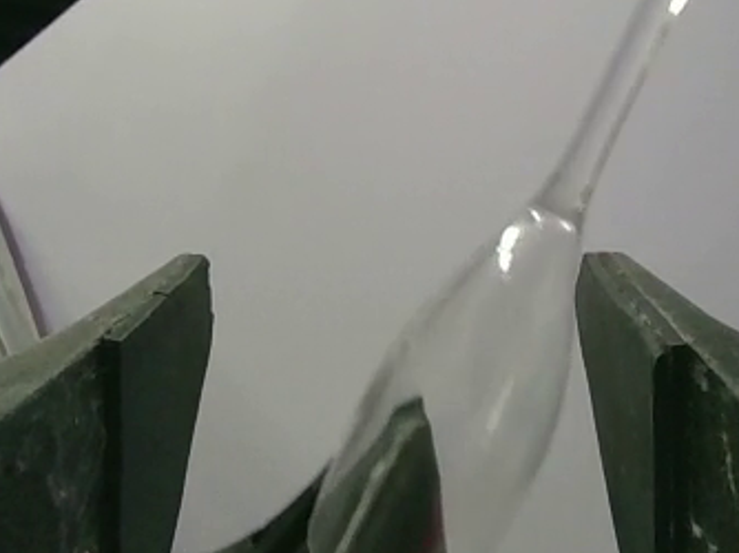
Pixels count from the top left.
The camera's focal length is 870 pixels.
Q1. What is the forward (approach-axis) distance from the jaw tips to the stem? Roughly is fine.
A1. 0.28 m ahead.

Q2. How far should you strafe to line up with the stem? Roughly is fine.
A2. Looks like 0.11 m right.

